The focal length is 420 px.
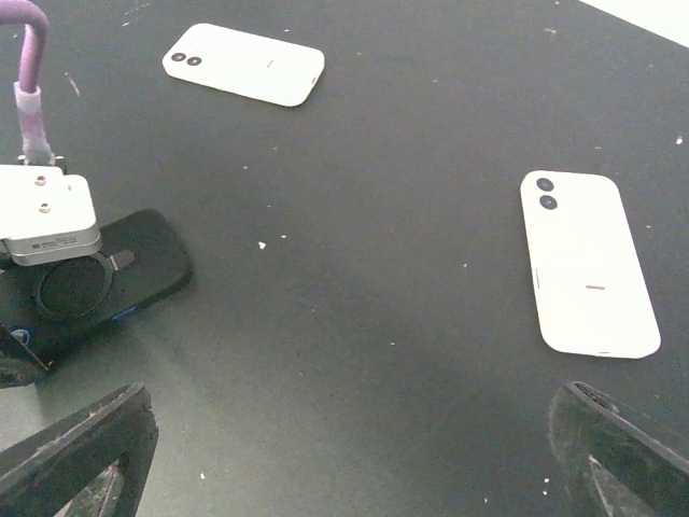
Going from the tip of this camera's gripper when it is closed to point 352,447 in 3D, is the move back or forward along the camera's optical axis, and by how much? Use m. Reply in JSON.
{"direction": "forward", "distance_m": 0.159}

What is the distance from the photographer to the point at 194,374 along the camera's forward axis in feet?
0.902

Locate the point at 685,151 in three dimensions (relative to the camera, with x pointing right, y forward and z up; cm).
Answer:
(30.7, 37.1, 9.7)

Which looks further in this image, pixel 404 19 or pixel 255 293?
pixel 404 19

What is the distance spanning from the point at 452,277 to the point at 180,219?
21.6cm

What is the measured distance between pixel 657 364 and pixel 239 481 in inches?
11.00

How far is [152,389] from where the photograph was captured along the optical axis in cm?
27.0

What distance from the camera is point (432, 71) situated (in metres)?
0.421

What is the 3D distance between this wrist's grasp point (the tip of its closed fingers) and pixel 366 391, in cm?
18.3

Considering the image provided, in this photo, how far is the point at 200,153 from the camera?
1.204ft

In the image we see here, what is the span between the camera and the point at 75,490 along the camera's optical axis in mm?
69

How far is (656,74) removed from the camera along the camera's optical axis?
0.420m

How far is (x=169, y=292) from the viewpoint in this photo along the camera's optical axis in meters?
0.303

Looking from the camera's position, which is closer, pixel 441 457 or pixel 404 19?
pixel 441 457

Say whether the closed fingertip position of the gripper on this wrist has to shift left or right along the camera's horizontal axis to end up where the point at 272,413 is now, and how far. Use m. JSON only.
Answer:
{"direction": "left", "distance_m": 0.045}

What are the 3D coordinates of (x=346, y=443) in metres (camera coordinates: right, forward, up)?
(0.004, 0.255, -0.111)

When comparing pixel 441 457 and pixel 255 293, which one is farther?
pixel 255 293

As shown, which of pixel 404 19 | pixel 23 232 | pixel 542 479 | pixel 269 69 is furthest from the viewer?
pixel 404 19

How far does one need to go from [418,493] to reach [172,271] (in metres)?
0.221

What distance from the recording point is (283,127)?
38.3cm

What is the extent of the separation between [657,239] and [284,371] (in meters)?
0.302

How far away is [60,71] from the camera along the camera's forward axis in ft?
1.378

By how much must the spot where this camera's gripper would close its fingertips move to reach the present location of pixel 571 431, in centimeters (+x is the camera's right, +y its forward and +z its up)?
(4.5, -1.0, -0.2)

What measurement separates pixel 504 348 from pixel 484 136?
0.196 metres

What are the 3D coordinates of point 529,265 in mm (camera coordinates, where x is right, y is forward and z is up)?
(142, 315, -4)

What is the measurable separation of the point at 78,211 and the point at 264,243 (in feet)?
0.432

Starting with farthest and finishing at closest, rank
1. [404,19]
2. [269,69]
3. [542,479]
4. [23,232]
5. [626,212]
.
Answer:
[404,19], [269,69], [626,212], [542,479], [23,232]
